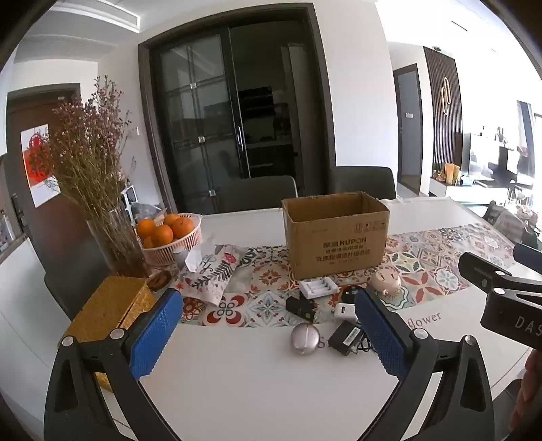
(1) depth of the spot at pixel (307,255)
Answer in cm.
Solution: roughly 44.1 cm
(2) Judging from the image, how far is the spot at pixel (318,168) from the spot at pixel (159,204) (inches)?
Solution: roughly 60.5 in
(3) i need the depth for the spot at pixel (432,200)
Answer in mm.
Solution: roughly 774 mm
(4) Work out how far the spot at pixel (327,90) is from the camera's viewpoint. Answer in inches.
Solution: roughly 50.2 in
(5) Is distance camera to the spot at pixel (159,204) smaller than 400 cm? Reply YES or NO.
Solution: YES
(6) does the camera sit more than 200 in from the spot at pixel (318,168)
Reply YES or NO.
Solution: NO
